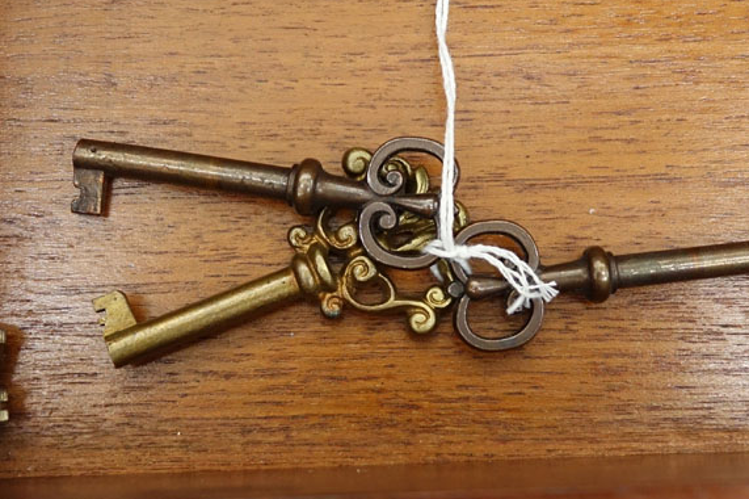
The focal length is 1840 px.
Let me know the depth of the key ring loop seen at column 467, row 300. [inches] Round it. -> The depth is 14 inches.
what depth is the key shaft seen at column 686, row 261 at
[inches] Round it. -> I'd estimate 14 inches.
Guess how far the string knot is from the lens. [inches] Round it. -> About 14 inches.
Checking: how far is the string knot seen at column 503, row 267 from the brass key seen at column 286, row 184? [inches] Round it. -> Roughly 2 inches in a straight line.
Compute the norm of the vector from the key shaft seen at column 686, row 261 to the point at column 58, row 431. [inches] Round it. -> 5 inches
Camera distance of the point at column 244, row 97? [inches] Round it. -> Around 15 inches.
